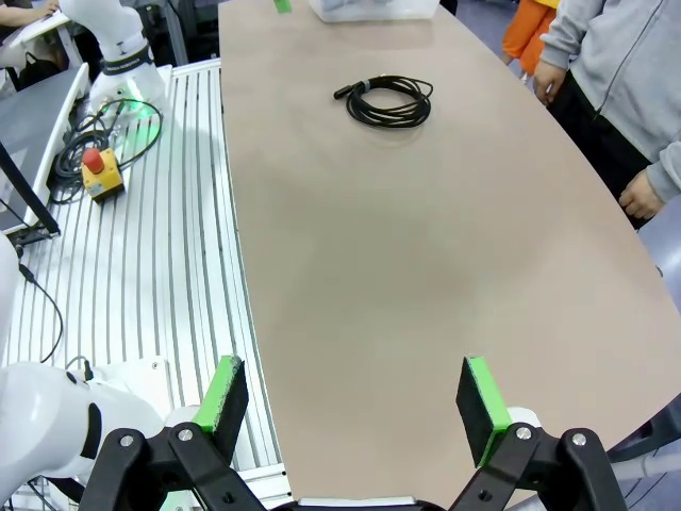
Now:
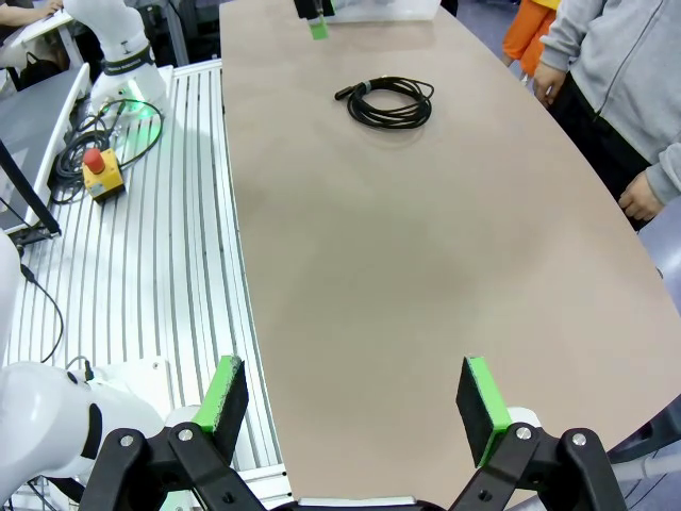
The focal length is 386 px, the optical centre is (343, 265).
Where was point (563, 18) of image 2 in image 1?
[563, 16]
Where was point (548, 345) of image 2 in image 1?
[548, 344]
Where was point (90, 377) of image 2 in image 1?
[90, 377]
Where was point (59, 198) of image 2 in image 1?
[58, 198]
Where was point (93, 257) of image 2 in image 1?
[92, 256]
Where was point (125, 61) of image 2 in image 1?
[123, 60]
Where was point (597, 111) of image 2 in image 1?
[597, 109]
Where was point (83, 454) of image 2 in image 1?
[83, 453]
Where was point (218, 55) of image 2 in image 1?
[217, 55]
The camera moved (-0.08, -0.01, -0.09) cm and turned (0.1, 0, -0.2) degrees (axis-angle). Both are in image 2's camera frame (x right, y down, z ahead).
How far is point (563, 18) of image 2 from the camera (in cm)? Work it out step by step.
Same point in image 1: (563, 16)
Lens distortion: too large to triangulate
Depth by eye ≈ 66.7 cm
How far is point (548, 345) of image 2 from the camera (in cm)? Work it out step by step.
Same point in image 1: (548, 344)
Lens distortion: too large to triangulate
Depth by eye ≈ 40.8 cm
